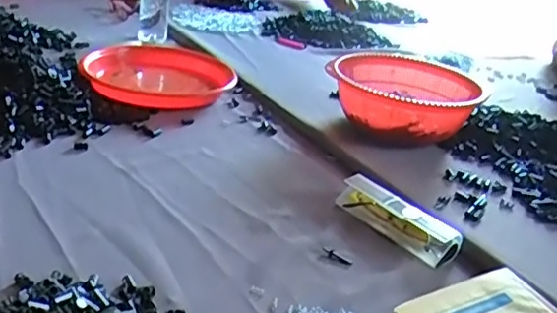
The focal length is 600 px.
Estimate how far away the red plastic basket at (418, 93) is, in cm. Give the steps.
Edge pixels: (329, 62), (485, 101)
Actual size ≈ 25.1 cm
Size in pixels = √((485 - 329)² + (101 - 62)²) = 161 px
Distance = focal length × actual size / size in pixels = 600 × 25.1 / 161 = 93.5 cm
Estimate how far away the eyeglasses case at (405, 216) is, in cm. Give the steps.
Edge pixels: (343, 181), (458, 253)
Actual size ≈ 16.0 cm
Size in pixels = √((458 - 343)² + (253 - 181)²) = 136 px
Distance = focal length × actual size / size in pixels = 600 × 16.0 / 136 = 70.6 cm
